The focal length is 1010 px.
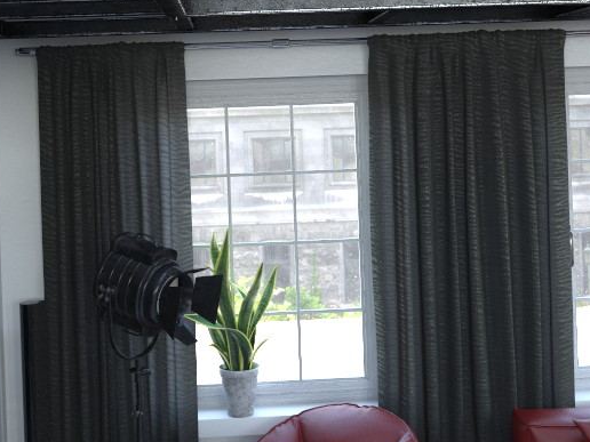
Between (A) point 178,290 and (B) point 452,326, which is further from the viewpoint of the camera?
(B) point 452,326

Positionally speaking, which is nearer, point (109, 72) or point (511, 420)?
point (109, 72)

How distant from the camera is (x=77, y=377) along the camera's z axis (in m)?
4.80

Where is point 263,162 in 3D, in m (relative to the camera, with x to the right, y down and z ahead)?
(-0.15, -0.29, 4.96)

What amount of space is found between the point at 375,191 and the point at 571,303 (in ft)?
3.54

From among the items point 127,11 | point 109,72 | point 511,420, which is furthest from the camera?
point 511,420

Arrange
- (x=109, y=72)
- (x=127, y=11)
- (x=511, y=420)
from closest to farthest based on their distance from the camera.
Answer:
1. (x=127, y=11)
2. (x=109, y=72)
3. (x=511, y=420)

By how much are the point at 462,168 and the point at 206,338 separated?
1.49 m

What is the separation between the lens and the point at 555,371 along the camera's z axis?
16.1 ft

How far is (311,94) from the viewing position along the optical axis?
4910 mm

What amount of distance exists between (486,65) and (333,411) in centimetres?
174

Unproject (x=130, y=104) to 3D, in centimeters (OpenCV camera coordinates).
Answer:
(-76, -54, 463)

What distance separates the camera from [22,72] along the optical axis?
470cm

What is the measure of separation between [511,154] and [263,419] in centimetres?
171

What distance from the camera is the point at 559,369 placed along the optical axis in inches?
193

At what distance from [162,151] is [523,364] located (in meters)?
1.97

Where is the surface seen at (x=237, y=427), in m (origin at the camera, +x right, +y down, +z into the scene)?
(-0.27, 0.96, 4.91)

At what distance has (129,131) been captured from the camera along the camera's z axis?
4.64m

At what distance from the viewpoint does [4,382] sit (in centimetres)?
483

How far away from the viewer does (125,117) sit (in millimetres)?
4644

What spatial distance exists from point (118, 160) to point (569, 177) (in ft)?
7.26

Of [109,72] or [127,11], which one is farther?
[109,72]

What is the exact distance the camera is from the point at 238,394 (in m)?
4.87
